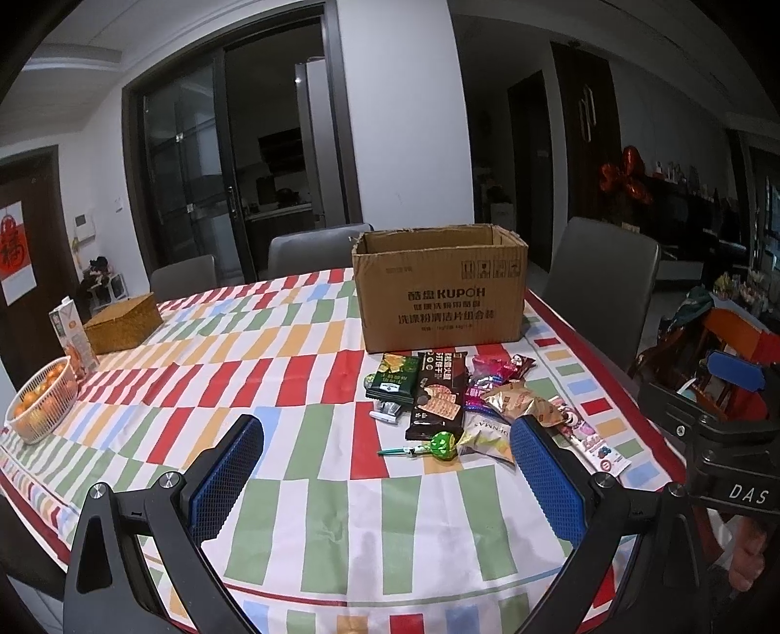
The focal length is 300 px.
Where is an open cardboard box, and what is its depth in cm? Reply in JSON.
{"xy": [441, 292], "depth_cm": 38.2}
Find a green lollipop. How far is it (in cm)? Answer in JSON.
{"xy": [441, 445], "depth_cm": 25.6}
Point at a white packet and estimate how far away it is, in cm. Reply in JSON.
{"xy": [482, 436], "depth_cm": 25.1}
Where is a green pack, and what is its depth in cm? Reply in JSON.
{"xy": [392, 378], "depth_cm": 33.6}
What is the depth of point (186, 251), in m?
1.63
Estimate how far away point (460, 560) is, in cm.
17.3
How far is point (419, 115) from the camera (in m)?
1.21
